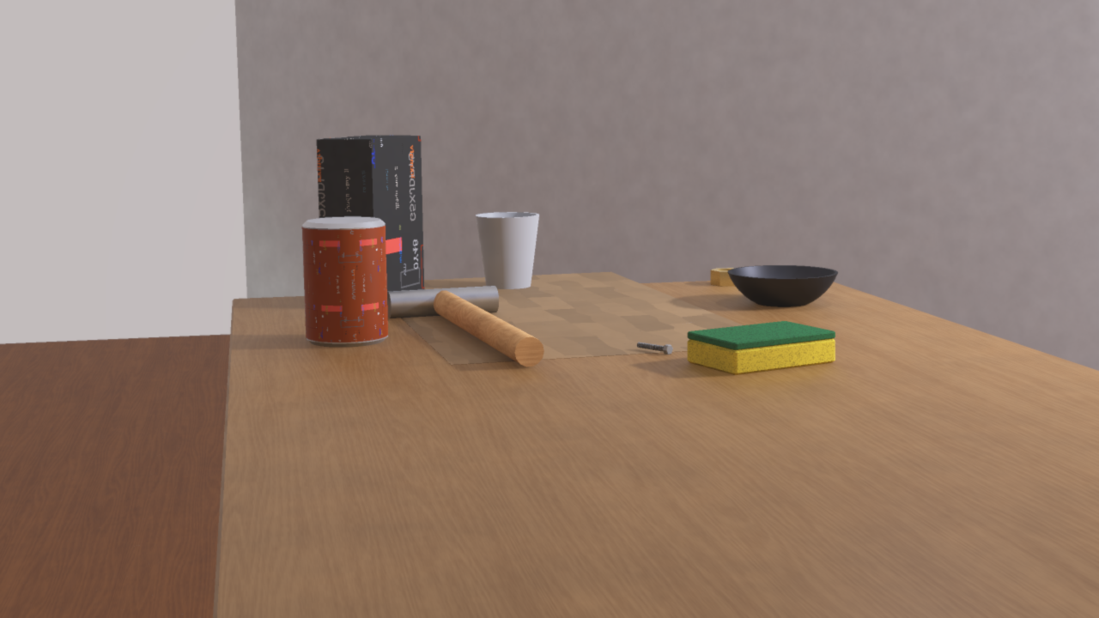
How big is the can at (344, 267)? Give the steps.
Real span ≈ 11.5 cm
Endpoints: (343, 217), (346, 347)
Span in pixels = √((346 - 343)² + (347 - 217)²) = 130 px
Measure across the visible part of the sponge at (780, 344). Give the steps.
Real span ≈ 11.9 cm
Endpoints: (688, 355), (833, 339)
Span in pixels = √((833 - 688)² + (355 - 339)²) = 146 px
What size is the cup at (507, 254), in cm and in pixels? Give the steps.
Real span ≈ 8.7 cm
Endpoints: (507, 212), (507, 288)
Span in pixels = 288 - 212 = 76 px
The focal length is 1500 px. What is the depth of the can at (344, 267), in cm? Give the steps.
Distance = focal length × real span / span in pixels = 1500 × 11.5 / 130 = 132.7 cm
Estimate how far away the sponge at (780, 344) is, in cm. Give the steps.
Distance = focal length × real span / span in pixels = 1500 × 11.9 / 146 = 122.3 cm
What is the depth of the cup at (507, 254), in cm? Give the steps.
Distance = focal length × real span / span in pixels = 1500 × 8.7 / 76 = 171.7 cm
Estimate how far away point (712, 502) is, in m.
0.830
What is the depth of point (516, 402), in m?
1.096
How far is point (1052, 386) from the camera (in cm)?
113.0
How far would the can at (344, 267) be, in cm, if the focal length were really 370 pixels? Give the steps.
Distance = focal length × real span / span in pixels = 370 × 11.5 / 130 = 32.7 cm
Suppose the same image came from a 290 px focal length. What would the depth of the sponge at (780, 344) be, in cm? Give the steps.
Distance = focal length × real span / span in pixels = 290 × 11.9 / 146 = 23.6 cm
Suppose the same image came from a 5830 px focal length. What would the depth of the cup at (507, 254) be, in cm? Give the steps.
Distance = focal length × real span / span in pixels = 5830 × 8.7 / 76 = 667.4 cm
